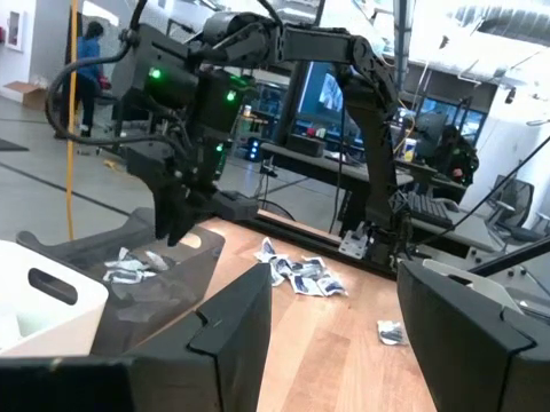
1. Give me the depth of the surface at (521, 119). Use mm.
Approximately 4656 millimetres.
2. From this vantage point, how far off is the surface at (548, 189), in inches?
Roughly 183 inches from the viewpoint.
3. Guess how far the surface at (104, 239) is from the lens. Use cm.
Approximately 49 centimetres.
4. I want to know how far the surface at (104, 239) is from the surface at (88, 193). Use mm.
approx 3191 millimetres
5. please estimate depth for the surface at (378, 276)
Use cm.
Depth: 74 centimetres.
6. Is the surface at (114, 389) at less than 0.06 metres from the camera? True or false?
True
